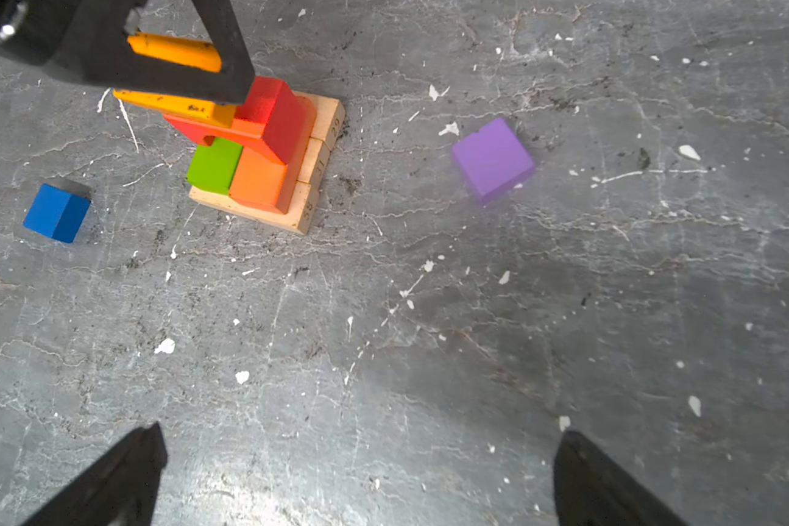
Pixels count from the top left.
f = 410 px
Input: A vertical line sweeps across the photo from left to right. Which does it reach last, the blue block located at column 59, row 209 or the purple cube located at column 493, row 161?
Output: The purple cube
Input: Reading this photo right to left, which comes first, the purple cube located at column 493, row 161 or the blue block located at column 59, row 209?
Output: The purple cube
